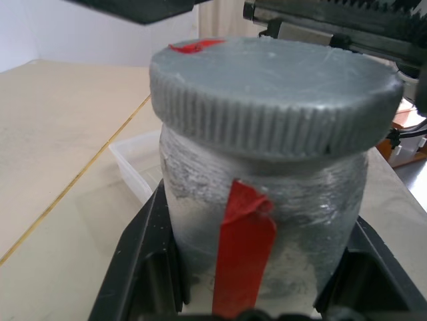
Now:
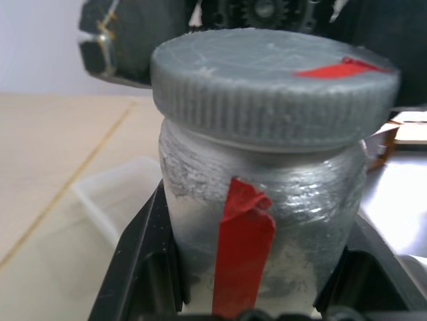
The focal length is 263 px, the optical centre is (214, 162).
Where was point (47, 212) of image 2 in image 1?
[84, 172]
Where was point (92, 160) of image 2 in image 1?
[127, 126]
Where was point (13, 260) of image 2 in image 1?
[53, 213]
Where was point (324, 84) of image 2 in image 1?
moved
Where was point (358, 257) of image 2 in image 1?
on the gripper
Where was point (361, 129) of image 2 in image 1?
on the gripper
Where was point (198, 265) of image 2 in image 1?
on the gripper
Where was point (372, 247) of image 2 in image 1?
on the gripper
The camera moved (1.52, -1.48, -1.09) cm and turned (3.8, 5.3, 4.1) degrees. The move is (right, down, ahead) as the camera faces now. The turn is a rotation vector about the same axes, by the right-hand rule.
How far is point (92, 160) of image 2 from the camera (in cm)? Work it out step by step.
Same point in image 1: (127, 126)
Lens distortion: small
Without the rotation = (127, 126) rotated by (-3.8, -5.3, -4.1) degrees = (98, 150)
Disparity in y = 150 - 160 = -10 px
Pixels from centre = 150 - 162 = -12 px
Depth = (focal length × move down - pixels from centre × move ahead) / disparity = (263 × (-1.48) - (-12) × (-1.09)) / (-10) = (-389.24 - 13.08) / (-10) = -402.32 / (-10) = 40.2 cm
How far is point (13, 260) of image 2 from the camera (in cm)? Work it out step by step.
Same point in image 1: (53, 213)
Lens distortion: too large to triangulate
Depth ≈ 24.7 cm
